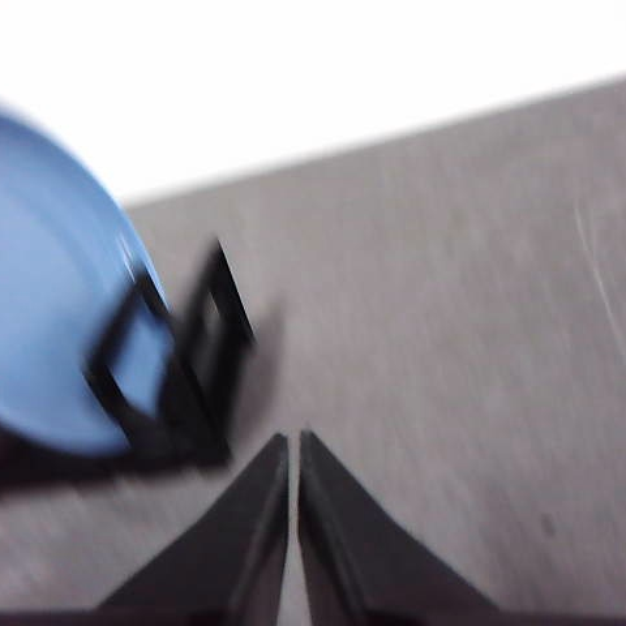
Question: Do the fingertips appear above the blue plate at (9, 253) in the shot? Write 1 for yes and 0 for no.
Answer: 0

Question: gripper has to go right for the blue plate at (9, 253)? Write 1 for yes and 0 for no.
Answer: 0

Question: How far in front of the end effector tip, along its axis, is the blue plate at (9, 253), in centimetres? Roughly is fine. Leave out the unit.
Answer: 22

